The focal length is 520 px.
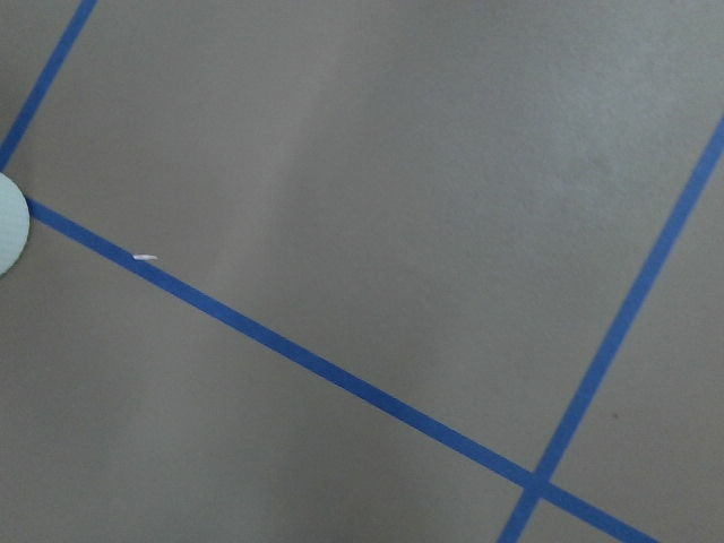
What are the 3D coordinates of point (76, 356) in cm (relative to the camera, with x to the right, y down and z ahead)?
(-18.0, 5.5, 32.7)

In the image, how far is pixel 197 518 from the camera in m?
0.31

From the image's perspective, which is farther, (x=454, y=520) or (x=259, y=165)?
(x=259, y=165)

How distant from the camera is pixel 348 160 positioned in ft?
1.07

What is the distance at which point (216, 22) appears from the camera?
0.34m

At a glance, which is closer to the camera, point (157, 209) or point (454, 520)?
point (454, 520)

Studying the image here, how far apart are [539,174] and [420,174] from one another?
7.1cm

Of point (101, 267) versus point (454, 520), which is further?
point (101, 267)

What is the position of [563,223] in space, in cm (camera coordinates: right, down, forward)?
(12.0, -2.8, 31.3)

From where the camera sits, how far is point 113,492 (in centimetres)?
31.8

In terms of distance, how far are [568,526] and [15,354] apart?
35.1cm

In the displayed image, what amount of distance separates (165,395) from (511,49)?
302 millimetres

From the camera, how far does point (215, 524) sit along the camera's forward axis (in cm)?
31.2

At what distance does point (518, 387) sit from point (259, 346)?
6.16 inches

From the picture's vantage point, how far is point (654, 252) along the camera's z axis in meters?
0.31

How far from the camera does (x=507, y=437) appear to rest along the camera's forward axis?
12.01 inches

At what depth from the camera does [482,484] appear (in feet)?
1.00

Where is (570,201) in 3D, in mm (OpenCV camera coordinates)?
(124, -41, 313)

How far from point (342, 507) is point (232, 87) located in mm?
267

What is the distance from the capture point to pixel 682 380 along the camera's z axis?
0.30m

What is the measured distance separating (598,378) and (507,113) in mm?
167
